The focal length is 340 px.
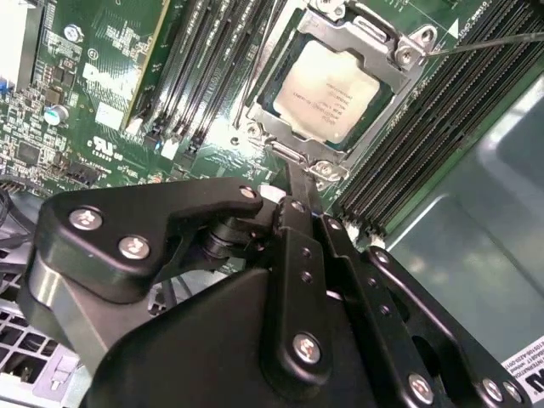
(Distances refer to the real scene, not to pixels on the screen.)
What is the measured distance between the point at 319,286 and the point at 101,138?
164 mm

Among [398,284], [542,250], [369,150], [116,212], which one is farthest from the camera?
[369,150]

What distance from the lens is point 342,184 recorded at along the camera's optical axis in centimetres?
20.5

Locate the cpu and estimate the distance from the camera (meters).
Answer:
(327, 93), 0.169 meters

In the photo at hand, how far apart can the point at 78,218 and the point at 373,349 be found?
0.226ft

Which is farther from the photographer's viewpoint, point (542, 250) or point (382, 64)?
point (382, 64)

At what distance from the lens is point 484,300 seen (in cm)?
14.8

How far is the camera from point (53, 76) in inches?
6.78

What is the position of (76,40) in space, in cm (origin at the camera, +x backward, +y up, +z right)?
(-16.2, 7.9, -9.5)

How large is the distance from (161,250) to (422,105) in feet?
0.53

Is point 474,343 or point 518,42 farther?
point 518,42

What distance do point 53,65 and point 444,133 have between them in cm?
21.0

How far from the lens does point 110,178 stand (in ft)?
0.67

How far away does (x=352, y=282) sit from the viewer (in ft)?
0.30

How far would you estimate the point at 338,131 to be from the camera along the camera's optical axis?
7.05 inches

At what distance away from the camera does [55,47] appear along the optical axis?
0.17 meters

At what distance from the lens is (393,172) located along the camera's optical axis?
7.84 inches

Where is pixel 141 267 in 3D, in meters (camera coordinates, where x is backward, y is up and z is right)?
(-0.066, -0.013, -0.026)
